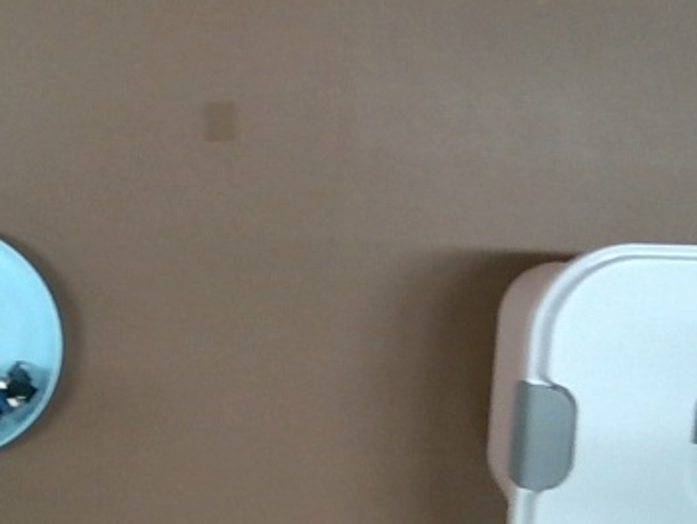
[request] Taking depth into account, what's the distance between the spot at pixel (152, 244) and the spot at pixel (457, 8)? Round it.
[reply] 30 cm
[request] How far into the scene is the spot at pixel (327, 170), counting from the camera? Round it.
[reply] 60 cm
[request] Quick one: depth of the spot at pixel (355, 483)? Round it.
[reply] 63 cm
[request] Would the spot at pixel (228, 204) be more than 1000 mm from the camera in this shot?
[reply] no
